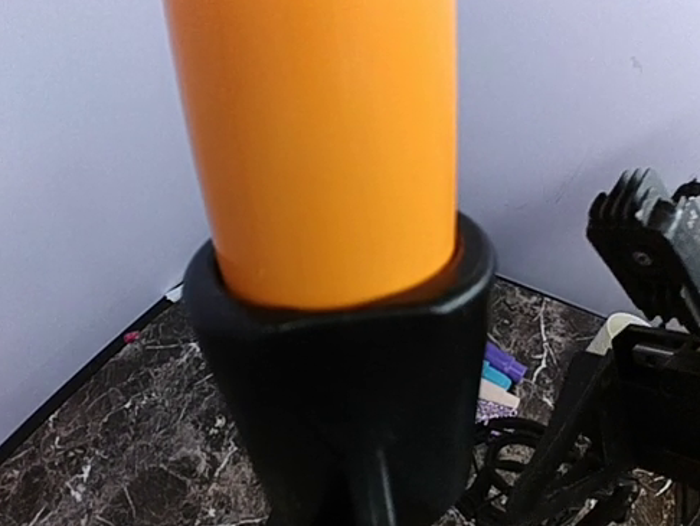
> Order the point at (350, 261) and the point at (126, 288) by distance to the camera: which is closest?
the point at (350, 261)
> Order the point at (52, 268) and the point at (334, 415) by distance to the camera: which is closest?
the point at (334, 415)
> Order the point at (238, 153) and the point at (480, 100) by distance to the camera: which is closest?
the point at (238, 153)
> Distance between the point at (480, 100) and the point at (126, 288) please
Answer in mm. No need to be exact.
roughly 586 mm
> How far from the camera would you say the point at (476, 309) is? Answer in mm. No need to be exact.
roughly 55 mm
> Between the point at (52, 268) and the point at (334, 415), what's the distance? Answer in mm. No need to be exact.
roughly 526 mm
> need distance the point at (476, 309) to the point at (350, 261)
Answer in mm. No need to be exact.
roughly 16 mm
